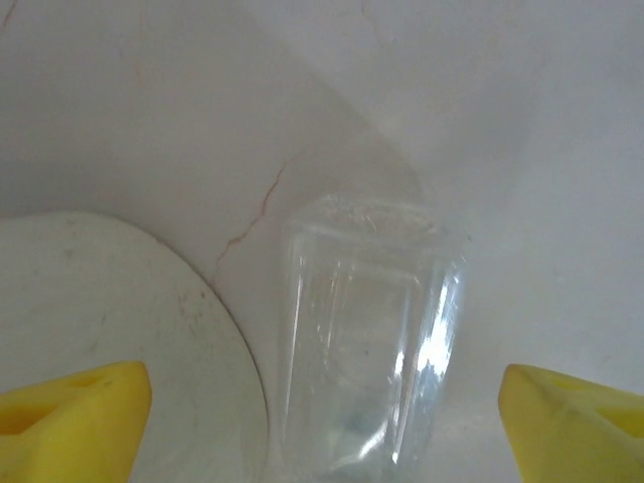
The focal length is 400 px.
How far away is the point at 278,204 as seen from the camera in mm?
178

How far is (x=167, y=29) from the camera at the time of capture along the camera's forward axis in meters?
0.176

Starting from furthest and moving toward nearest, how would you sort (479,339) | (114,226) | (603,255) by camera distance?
(114,226) → (479,339) → (603,255)

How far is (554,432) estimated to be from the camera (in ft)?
0.243

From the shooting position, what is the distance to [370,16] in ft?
0.476

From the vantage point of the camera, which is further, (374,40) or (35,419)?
(374,40)

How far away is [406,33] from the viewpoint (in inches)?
5.60

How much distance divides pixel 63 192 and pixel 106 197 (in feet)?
0.107

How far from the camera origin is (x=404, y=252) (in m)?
0.163

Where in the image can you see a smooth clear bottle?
(362, 332)

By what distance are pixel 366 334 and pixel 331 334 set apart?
0.017 m

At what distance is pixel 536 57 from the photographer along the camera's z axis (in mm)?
130

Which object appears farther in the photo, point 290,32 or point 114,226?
point 114,226

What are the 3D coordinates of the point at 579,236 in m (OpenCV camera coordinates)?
(0.092, -0.002, 0.139)

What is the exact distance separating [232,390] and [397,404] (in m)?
0.077

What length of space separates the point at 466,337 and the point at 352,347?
0.051m

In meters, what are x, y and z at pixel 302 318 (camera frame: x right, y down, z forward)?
(-0.008, 0.037, 0.189)

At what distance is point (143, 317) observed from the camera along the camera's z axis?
15.8 centimetres
